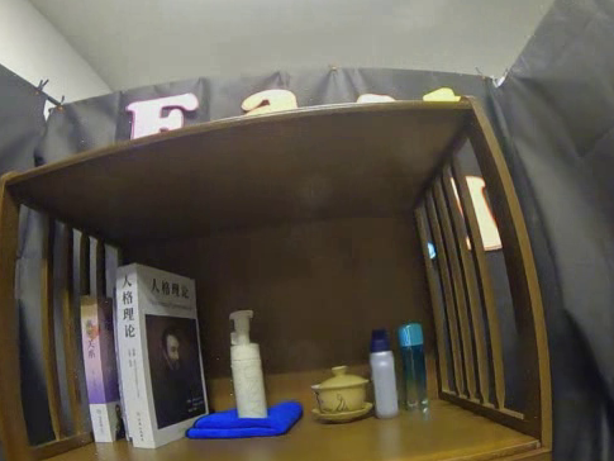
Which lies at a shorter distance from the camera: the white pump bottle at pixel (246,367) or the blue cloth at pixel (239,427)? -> The blue cloth
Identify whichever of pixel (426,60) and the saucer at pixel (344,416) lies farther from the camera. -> Pixel (426,60)
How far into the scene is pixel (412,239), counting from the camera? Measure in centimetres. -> 73.4 cm
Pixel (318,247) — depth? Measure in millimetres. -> 736 mm
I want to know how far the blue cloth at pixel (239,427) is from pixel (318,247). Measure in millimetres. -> 381 mm
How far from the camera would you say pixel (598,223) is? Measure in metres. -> 1.076 m
